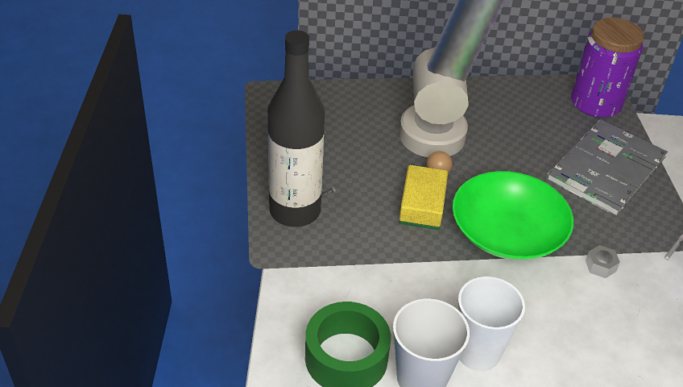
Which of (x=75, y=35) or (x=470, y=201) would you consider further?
(x=75, y=35)

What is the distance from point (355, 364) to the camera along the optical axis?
1053 millimetres

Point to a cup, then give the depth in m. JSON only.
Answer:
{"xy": [489, 310], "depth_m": 1.116}

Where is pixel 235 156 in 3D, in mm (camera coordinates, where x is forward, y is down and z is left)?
(2279, -95, 273)

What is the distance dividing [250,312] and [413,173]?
2.439ft

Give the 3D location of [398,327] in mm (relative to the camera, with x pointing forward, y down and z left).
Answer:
(1051, 160, -68)

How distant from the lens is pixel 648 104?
1912 mm

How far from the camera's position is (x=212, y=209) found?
84.30 inches

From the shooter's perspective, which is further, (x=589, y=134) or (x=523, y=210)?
(x=589, y=134)

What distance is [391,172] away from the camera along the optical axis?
4.477 ft

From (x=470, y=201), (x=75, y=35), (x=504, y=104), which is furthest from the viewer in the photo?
(x=75, y=35)

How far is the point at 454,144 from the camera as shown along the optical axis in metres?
1.378

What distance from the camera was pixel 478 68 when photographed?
186.8cm

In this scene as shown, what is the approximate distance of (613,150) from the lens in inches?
55.35

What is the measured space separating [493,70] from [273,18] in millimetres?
1059

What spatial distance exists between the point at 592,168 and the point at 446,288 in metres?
0.342

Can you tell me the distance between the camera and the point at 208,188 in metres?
2.192

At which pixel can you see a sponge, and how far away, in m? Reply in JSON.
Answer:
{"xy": [424, 197], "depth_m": 1.275}

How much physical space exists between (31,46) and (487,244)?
1798 mm
